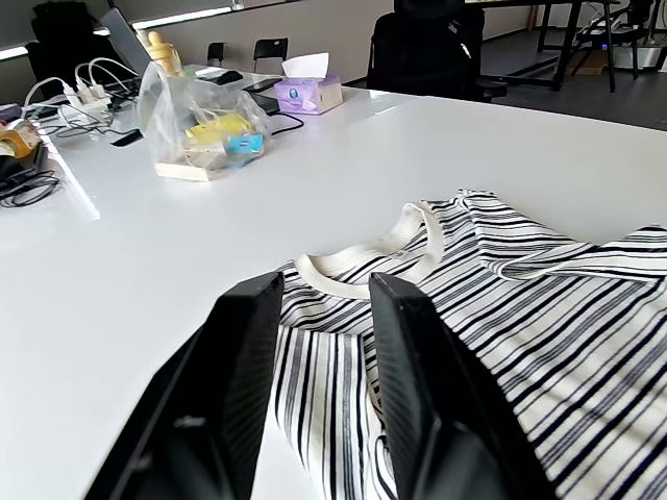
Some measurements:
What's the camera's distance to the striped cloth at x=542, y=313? 228mm
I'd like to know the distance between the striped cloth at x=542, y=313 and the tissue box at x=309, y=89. 649mm
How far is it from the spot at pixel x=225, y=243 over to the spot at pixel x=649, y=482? 369mm
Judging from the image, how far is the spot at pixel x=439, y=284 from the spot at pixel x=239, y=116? 481mm
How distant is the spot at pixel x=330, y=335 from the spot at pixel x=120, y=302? 212mm
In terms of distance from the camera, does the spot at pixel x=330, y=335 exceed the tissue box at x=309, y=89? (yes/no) No
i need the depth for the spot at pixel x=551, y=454 162mm
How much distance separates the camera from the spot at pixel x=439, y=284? 262mm
